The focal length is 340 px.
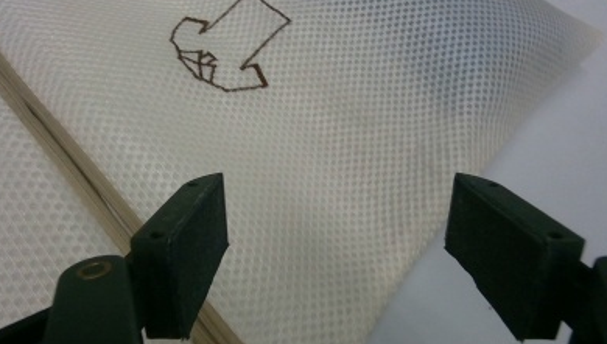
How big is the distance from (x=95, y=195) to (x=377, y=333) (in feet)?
0.478

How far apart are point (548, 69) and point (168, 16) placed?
0.795 ft

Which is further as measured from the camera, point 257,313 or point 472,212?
point 257,313

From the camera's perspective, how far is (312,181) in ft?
0.594

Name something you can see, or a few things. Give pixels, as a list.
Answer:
- mesh (330, 164)

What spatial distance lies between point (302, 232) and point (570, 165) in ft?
0.588

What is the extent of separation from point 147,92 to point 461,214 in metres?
0.165

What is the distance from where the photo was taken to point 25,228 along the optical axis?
0.460 ft

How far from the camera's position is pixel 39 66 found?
6.92 inches

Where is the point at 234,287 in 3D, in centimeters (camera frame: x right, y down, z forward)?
(-3.1, 5.2, 15.2)

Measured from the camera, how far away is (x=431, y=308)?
0.167 meters

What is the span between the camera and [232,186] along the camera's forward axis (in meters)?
0.172

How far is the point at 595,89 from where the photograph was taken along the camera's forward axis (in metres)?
0.242

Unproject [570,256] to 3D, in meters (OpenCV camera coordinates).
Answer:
(0.053, 0.017, 0.066)

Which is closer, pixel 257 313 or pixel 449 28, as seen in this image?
pixel 257 313

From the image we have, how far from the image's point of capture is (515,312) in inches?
2.92

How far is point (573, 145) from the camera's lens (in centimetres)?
21.8

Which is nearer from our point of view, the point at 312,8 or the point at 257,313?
the point at 257,313
